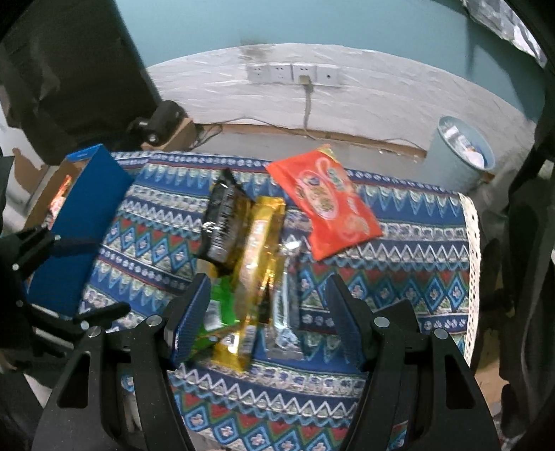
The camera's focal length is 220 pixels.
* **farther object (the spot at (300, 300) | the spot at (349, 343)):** The spot at (300, 300).
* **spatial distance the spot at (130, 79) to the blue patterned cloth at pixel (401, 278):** 44.2 in.
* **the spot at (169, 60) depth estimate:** 25.3 in.
